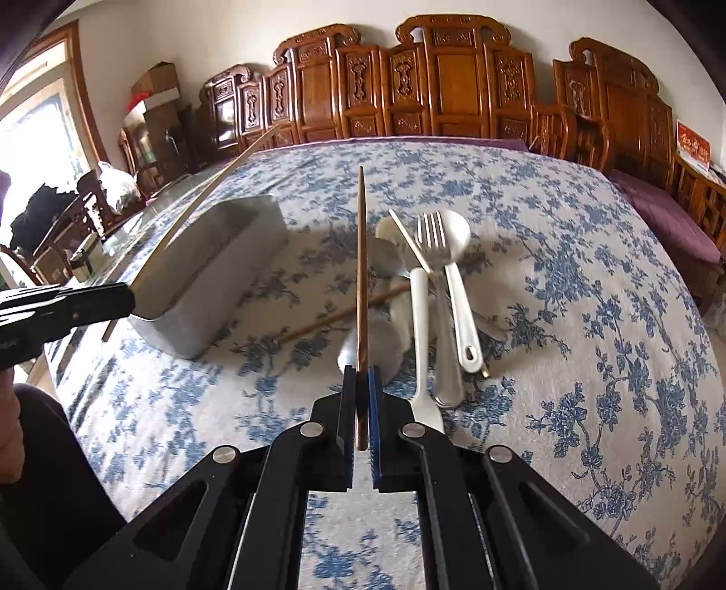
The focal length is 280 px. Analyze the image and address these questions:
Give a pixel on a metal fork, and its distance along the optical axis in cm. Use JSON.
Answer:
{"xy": [436, 281], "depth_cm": 21.3}

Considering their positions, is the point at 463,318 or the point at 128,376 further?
the point at 128,376

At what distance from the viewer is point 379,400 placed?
3.74 inches

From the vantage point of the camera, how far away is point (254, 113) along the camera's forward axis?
50.40 inches

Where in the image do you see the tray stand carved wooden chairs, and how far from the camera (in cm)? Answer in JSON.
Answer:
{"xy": [454, 81], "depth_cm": 86.7}

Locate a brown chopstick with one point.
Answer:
[361,272]

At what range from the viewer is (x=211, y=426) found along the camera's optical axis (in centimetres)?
16.7

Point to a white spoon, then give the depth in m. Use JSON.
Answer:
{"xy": [458, 281], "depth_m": 0.197}

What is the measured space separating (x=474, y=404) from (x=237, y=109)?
75.61 inches

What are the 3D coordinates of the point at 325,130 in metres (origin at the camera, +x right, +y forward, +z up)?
(-0.185, 1.215, 0.896)

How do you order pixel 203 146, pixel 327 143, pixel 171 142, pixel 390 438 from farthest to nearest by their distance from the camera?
pixel 203 146 → pixel 171 142 → pixel 327 143 → pixel 390 438

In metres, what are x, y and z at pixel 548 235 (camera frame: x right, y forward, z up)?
(0.215, 0.262, 0.081)

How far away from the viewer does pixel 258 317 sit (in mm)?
239

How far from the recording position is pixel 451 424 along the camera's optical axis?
15.0cm

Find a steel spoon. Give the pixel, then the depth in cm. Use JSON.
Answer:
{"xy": [386, 336], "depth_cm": 19.3}

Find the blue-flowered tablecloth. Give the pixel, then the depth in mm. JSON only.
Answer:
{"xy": [567, 317], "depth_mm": 184}

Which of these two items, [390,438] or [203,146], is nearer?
[390,438]

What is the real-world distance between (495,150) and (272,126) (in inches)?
51.69

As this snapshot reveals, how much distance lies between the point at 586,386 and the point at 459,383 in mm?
98

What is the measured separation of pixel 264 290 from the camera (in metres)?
0.263

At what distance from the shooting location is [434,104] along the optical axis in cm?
96.0

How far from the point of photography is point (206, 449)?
6.08 inches

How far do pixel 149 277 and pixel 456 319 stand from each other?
1.034 ft
